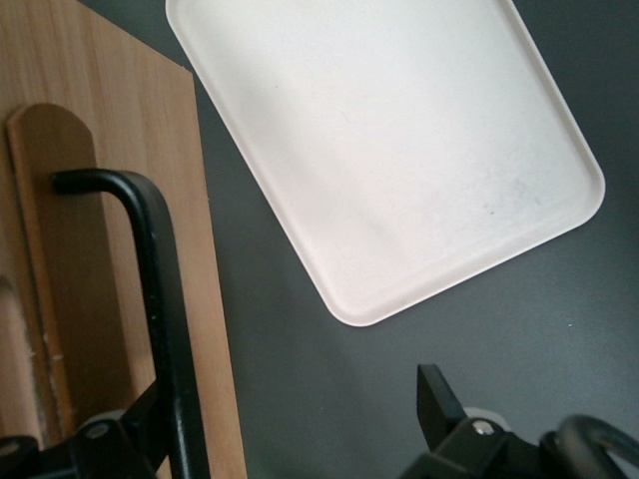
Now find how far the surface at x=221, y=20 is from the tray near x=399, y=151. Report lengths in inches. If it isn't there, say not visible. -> 8.4 in
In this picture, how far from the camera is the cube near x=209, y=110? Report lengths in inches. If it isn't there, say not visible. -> not visible
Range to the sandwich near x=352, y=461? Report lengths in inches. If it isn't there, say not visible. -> not visible
